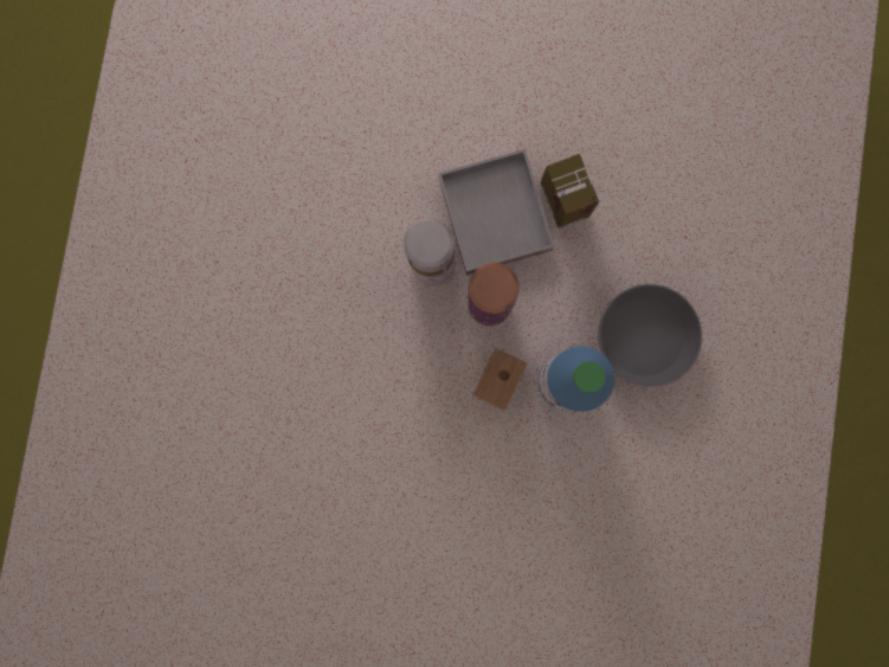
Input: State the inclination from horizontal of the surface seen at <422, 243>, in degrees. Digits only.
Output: 0
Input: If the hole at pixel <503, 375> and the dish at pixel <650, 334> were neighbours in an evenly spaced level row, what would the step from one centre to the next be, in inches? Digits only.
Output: 7
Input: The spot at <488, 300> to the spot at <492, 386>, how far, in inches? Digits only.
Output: 6
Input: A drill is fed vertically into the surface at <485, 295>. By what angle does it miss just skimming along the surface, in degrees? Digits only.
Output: 89
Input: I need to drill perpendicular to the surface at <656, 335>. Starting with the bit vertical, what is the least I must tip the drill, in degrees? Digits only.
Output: 0
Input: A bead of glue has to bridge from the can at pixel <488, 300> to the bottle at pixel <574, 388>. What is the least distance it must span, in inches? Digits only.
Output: 3
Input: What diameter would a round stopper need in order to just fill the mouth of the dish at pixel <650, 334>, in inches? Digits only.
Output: 4
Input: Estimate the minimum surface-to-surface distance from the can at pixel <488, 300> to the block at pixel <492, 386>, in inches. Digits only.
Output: 1
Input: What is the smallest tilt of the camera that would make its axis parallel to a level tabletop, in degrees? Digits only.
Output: 84
